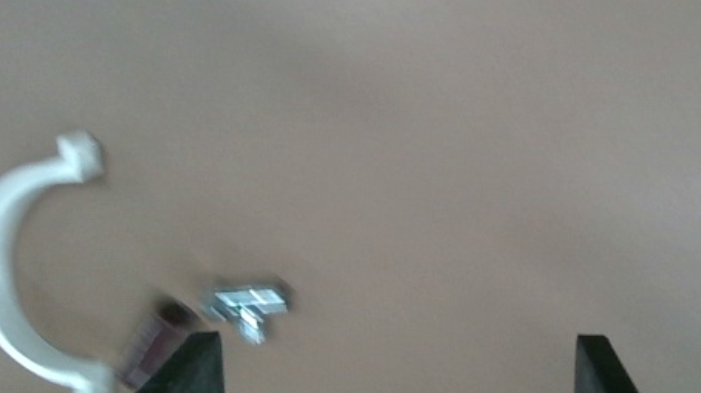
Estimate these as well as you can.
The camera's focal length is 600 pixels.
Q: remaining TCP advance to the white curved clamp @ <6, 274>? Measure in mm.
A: Roughly 289 mm.
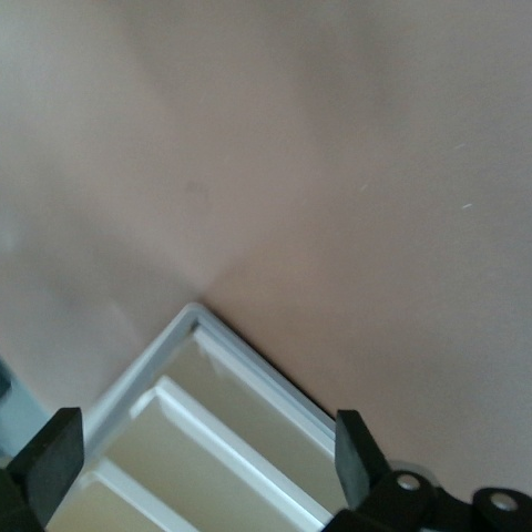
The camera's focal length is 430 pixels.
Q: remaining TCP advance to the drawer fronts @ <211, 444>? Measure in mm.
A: Roughly 166 mm.
